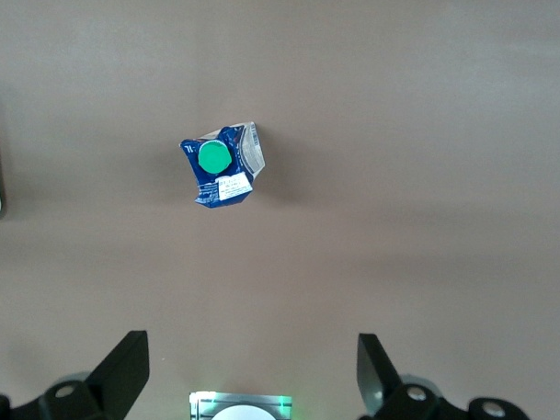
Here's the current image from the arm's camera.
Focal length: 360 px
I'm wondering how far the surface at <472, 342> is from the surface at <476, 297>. 0.091 m
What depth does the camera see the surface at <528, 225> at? 0.582 m
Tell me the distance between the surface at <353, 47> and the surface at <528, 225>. 0.406 m
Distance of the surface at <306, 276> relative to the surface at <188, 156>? 0.324 m
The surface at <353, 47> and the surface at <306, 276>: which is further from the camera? The surface at <306, 276>
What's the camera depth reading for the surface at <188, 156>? 0.371 m
